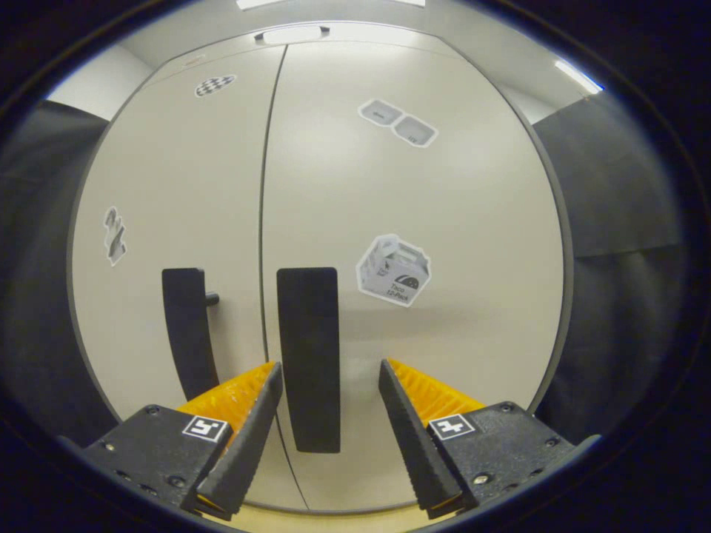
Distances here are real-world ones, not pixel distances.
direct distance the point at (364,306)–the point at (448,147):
15.2 centimetres.
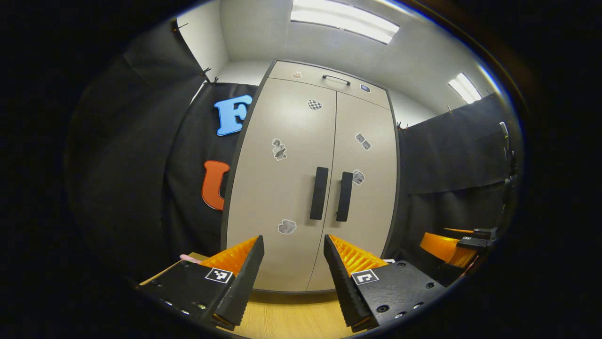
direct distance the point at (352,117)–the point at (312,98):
14.6 centimetres.
